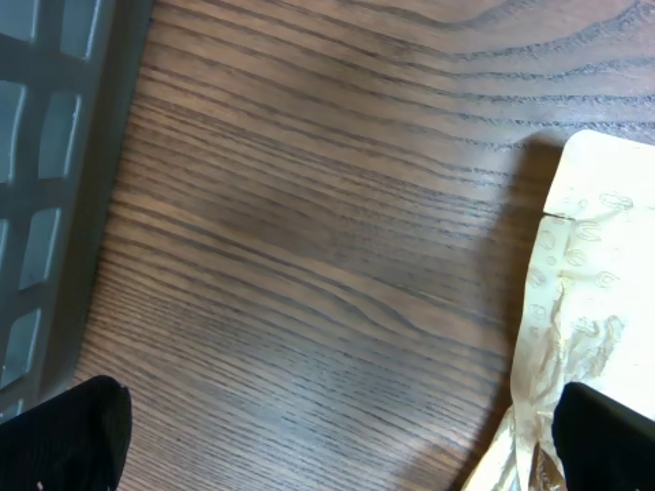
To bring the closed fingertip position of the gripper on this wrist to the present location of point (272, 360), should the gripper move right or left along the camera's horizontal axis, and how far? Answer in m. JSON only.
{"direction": "left", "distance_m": 0.025}

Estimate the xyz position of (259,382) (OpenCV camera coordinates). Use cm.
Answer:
(-2.9, 6.0, 19.3)

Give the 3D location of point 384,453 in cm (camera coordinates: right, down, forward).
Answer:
(2.4, 8.9, 18.8)

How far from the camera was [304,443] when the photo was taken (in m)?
0.19

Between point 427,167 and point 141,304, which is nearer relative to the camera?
point 427,167

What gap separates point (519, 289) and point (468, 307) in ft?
0.07

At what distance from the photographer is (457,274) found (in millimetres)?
170

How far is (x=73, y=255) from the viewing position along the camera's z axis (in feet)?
0.54

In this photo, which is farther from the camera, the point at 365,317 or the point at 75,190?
the point at 365,317

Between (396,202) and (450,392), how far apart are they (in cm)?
8.0

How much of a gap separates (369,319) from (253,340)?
0.167 ft

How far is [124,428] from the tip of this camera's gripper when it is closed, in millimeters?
48

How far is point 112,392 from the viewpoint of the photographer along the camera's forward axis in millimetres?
93

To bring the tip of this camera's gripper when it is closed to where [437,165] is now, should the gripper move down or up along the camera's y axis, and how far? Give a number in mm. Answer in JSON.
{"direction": "up", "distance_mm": 64}

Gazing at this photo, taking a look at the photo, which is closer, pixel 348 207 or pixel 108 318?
pixel 348 207

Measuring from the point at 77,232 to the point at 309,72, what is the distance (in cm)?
10.5

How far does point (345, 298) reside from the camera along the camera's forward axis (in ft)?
0.59

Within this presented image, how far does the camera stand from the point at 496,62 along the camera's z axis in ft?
0.51

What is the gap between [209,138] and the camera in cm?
17.9

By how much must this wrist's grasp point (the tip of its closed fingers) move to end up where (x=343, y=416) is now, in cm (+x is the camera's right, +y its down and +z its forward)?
(0.6, 3.9, 9.3)

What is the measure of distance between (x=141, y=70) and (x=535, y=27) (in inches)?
5.91

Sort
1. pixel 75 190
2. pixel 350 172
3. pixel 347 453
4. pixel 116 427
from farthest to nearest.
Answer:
pixel 347 453 → pixel 350 172 → pixel 75 190 → pixel 116 427

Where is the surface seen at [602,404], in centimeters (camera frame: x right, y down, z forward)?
(5.1, 2.9, 8.0)

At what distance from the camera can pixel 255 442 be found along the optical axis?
19.9cm

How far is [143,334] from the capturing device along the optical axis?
0.655 ft

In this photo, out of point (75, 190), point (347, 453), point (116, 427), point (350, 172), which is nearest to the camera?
point (116, 427)

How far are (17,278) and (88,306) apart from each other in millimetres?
72
